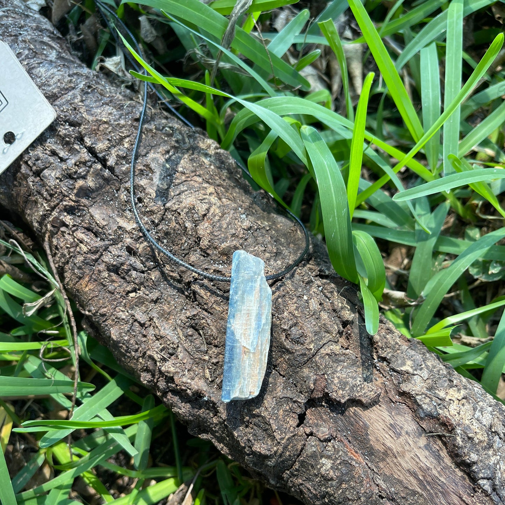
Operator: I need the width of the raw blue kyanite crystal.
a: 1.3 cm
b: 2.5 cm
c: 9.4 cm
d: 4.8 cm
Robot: a
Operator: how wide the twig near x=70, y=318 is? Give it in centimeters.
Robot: 0.2 cm
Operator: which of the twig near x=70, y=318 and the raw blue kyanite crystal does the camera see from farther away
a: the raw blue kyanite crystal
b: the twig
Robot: b
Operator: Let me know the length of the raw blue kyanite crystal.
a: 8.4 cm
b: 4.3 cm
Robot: b
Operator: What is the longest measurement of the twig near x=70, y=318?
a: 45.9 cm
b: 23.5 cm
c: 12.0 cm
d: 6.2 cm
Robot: d
